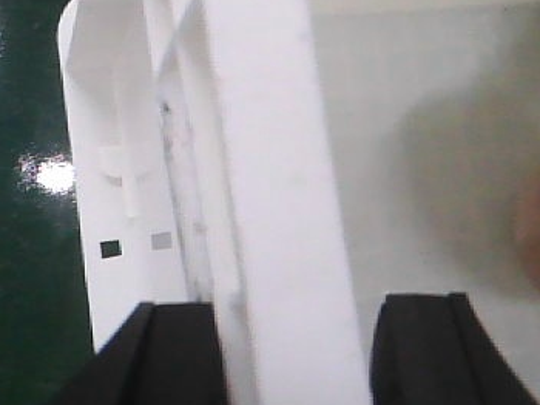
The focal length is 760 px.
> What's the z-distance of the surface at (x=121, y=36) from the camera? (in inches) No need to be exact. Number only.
10
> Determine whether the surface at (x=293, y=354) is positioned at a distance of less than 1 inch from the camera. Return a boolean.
false
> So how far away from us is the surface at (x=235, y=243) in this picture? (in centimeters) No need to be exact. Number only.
9
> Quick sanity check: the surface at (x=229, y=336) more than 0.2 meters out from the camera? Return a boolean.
false
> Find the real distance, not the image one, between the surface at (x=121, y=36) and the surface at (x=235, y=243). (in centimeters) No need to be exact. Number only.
19
